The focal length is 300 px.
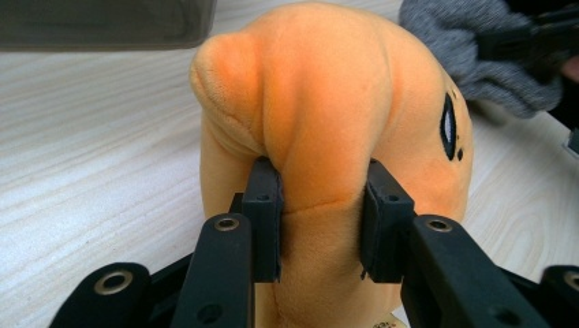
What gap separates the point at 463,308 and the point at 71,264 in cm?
15.8

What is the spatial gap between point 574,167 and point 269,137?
0.36 m

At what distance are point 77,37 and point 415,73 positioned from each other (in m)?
0.22

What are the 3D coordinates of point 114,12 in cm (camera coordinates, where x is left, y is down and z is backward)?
(12.0, -10.3, -20.0)

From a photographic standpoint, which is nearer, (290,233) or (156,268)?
(290,233)

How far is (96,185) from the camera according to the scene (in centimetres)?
15.8

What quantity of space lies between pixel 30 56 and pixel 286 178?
0.21 meters

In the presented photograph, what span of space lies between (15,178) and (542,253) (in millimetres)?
344

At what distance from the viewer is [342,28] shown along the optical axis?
90mm

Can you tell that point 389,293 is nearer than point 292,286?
No

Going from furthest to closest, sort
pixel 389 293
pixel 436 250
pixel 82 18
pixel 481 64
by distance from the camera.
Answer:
pixel 481 64, pixel 82 18, pixel 389 293, pixel 436 250

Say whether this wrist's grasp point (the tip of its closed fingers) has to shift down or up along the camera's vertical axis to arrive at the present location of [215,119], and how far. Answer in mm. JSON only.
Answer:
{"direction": "up", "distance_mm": 22}

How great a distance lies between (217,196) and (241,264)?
7.6 cm

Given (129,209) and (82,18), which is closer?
(129,209)

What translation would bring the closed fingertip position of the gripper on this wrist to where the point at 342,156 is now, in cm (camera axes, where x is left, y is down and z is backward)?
(-0.5, -1.0, 3.0)

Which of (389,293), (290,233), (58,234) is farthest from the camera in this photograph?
(58,234)

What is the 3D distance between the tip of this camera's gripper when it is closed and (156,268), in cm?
9.2

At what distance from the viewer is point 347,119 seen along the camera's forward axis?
3.26 inches

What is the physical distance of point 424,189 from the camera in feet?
0.39

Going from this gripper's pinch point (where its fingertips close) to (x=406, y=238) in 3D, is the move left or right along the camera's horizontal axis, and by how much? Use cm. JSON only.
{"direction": "right", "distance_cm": 2.0}

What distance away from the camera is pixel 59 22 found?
201mm

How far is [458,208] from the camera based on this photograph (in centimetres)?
13.9

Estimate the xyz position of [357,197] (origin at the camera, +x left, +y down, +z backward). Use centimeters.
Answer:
(-1.9, 1.0, -8.5)

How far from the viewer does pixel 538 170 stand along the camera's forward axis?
27.9cm

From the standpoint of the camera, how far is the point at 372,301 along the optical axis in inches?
3.88

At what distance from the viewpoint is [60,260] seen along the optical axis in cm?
13.5

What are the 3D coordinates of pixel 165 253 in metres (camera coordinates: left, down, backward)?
(0.063, 0.045, -0.149)
